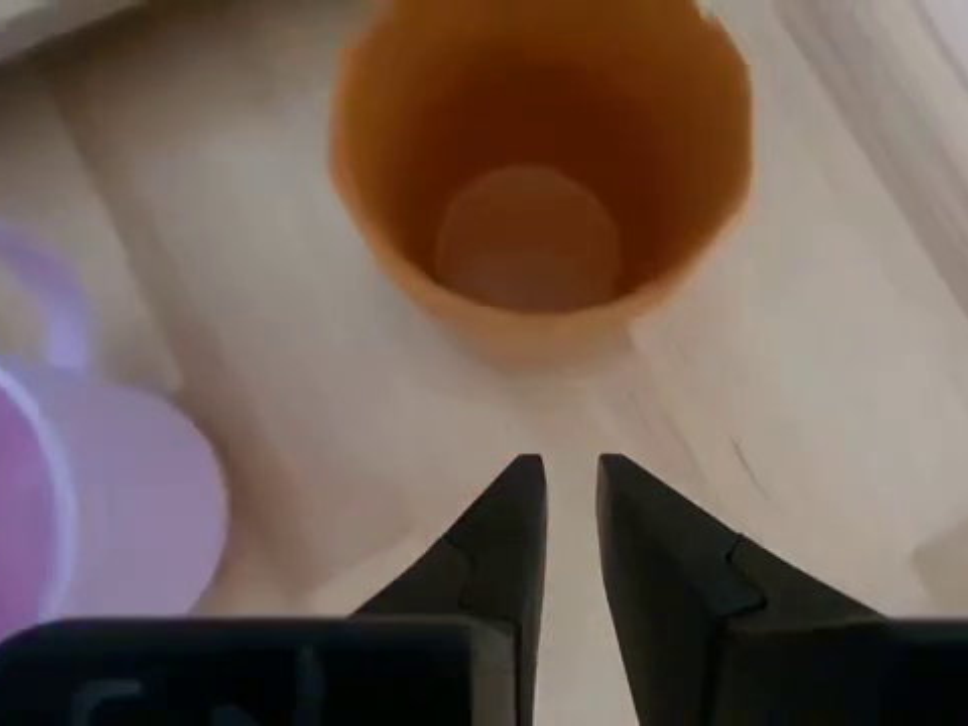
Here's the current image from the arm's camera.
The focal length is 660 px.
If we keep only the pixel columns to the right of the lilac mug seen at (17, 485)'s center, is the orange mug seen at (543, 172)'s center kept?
yes
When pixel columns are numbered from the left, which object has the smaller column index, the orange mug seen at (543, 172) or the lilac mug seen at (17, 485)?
the lilac mug
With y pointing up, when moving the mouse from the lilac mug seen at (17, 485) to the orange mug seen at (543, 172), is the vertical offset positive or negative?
positive
